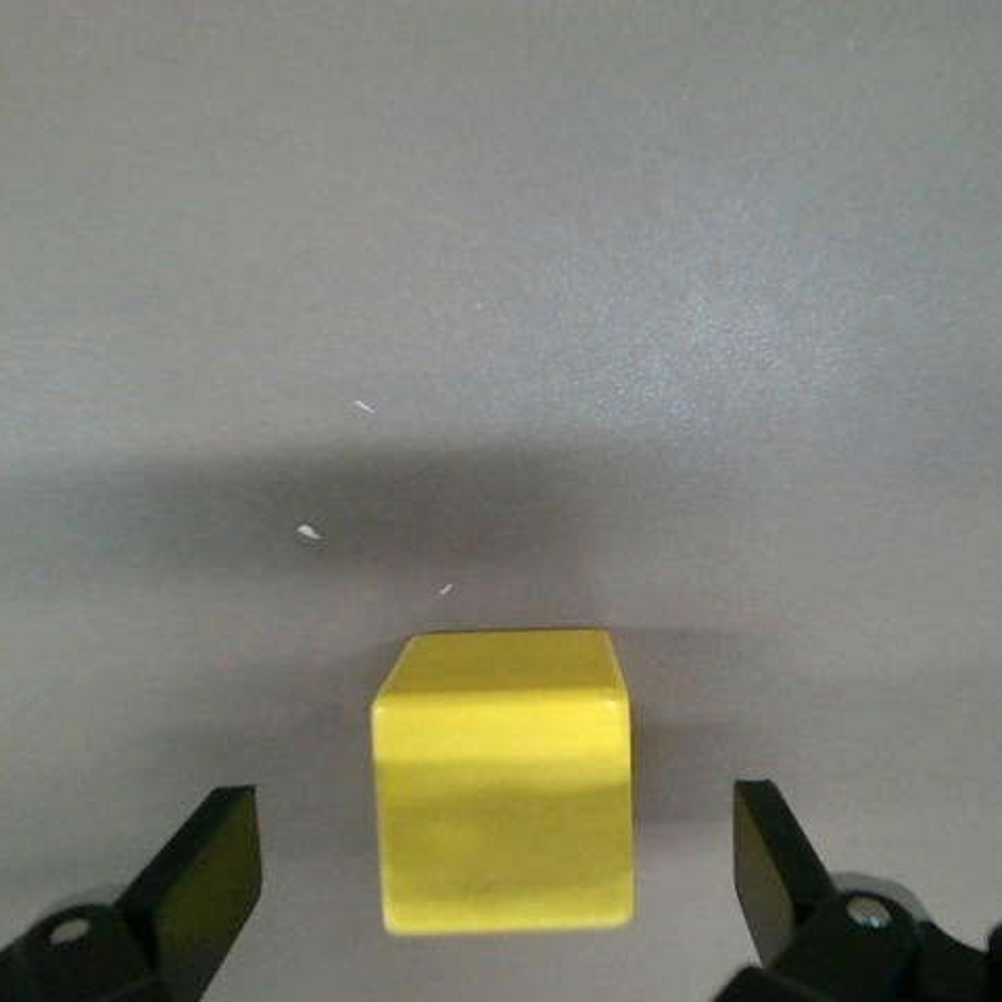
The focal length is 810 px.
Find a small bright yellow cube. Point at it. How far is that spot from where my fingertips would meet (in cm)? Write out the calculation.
Where the fingertips would meet: pixel (496, 798), depth ≈ 16.4 cm
Small bright yellow cube: pixel (499, 729), depth ≈ 15.0 cm
Ahead = object depth − fingertip depth = 15.0 − 16.4 = -1.4 cm
Right of the fingertips ≈ 0.2 cm
Down from the fingertips ≈ -1.8 cm
Total distance = √(ahead² + right² + down²) = √((-1.4)² + 0.2² + (-1.8)²) = 2.3 cm
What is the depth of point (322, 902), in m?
0.210
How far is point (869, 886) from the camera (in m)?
0.200
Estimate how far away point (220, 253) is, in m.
0.193
